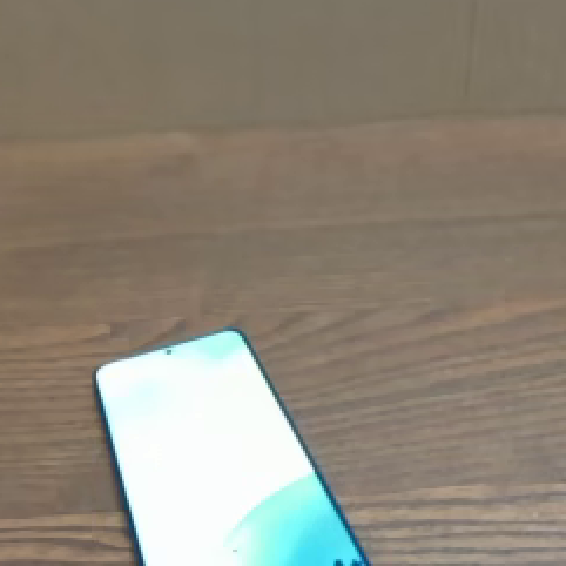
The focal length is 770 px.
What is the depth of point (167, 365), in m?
0.358
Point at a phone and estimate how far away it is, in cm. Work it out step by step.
Pixel: (250, 550)
Opposite edges: (133, 521), (316, 470)
Apparent size = √((316 - 133)² + (521 - 470)²) = 190 px
Actual size ≈ 7.2 cm
Distance from the camera = focal length · actual size / apparent size = 770 · 7.2 / 190 = 29.2 cm
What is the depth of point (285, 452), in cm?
30.9
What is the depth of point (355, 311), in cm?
40.5
